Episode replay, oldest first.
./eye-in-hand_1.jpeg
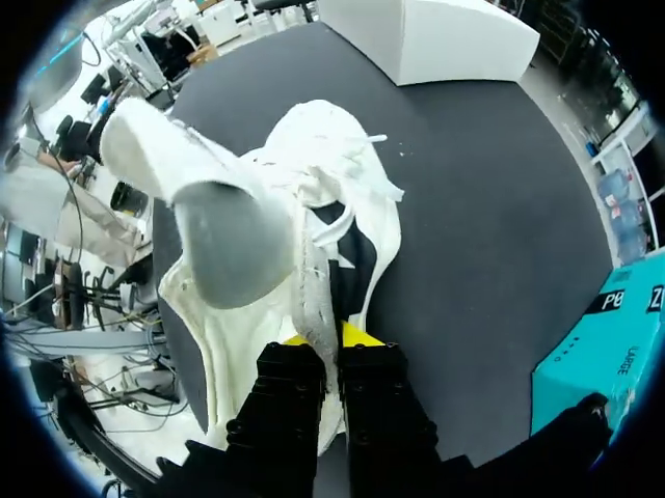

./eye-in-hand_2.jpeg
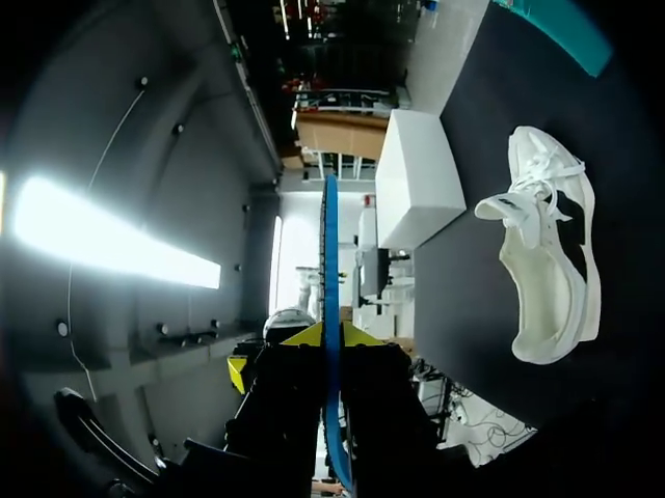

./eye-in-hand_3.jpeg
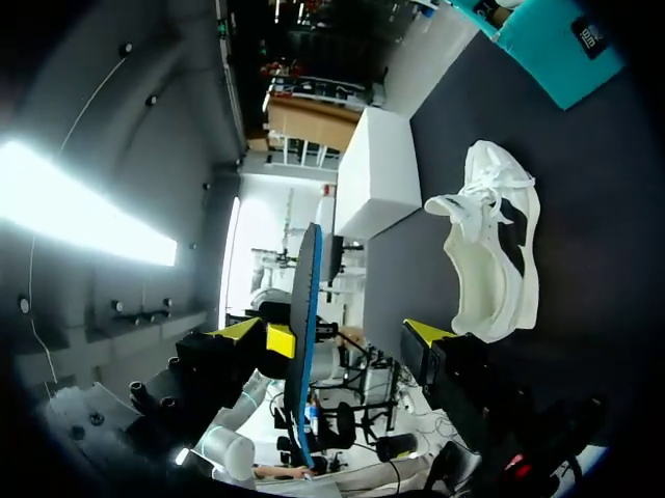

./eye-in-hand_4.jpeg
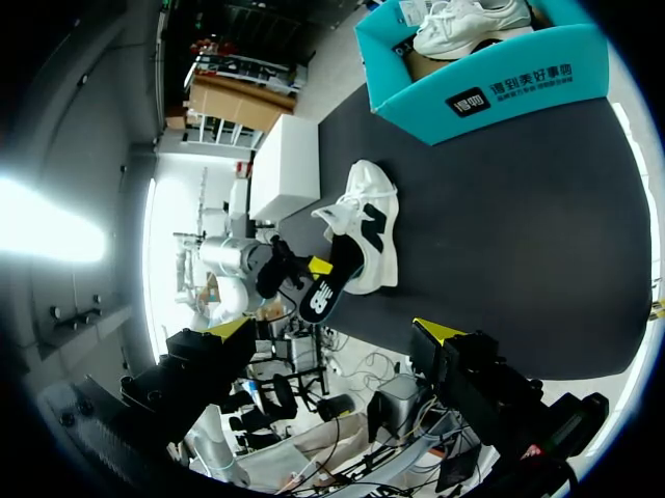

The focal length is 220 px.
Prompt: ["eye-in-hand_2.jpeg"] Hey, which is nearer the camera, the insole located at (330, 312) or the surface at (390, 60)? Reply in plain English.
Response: I'd say the insole located at (330, 312).

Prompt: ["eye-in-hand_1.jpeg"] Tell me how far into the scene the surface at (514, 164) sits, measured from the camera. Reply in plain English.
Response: Estimated at 19.6 cm.

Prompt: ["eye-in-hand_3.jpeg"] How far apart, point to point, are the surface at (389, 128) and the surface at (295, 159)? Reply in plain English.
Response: Just about 482.2 cm.

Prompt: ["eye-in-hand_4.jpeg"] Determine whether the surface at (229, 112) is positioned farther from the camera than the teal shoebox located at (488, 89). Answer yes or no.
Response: Yes

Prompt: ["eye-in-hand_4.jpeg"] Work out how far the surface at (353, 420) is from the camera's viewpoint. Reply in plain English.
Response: Maybe 125.1 cm.

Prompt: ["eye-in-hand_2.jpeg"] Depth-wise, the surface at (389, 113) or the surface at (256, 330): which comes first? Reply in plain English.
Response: the surface at (389, 113)

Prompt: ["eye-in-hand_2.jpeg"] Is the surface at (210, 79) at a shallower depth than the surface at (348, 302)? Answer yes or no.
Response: Yes

